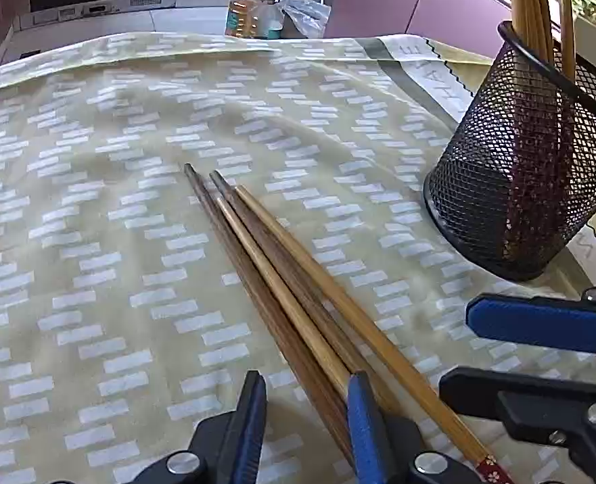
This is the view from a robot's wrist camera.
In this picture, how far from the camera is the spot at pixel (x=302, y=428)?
12.0 centimetres
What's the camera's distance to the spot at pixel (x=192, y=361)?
12.7 centimetres
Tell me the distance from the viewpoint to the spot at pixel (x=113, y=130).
18.6 centimetres
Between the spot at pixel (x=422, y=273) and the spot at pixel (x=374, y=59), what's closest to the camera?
the spot at pixel (x=422, y=273)
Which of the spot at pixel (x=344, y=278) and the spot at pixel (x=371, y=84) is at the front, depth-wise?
the spot at pixel (x=344, y=278)
